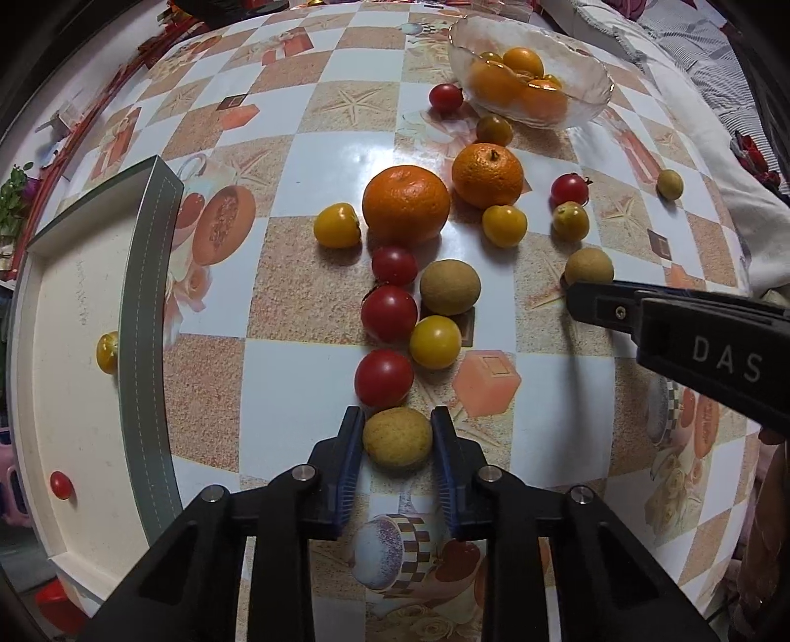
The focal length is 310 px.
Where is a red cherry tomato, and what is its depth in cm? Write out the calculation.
Location: (385, 375)
Endpoints: (369, 406), (396, 352)
Span in pixels = sqrt((396 - 369)^2 + (406 - 352)^2) = 60 px
True span: about 2.3 cm
Distance = focal length * true span / span in pixels = 310 * 2.3 / 60 = 11.9 cm
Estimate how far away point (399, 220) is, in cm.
11.7
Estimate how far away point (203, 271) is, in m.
0.138
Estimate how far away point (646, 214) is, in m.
0.155
